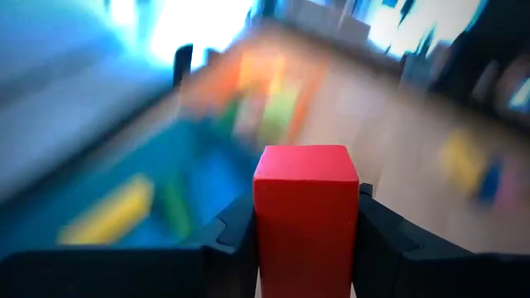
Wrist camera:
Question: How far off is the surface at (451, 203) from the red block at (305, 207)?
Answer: Approximately 339 mm.

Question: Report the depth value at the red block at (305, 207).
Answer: Approximately 76 mm.

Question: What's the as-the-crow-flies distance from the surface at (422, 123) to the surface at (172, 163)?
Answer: Approximately 375 mm.

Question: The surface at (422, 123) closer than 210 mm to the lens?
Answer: No.

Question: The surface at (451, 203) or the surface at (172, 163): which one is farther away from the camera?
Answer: The surface at (451, 203).

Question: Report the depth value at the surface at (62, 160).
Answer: Approximately 254 mm.

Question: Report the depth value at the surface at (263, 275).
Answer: Approximately 85 mm.

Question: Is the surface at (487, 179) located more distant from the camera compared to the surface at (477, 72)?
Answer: No.

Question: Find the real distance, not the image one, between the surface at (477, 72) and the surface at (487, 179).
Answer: Approximately 202 mm.

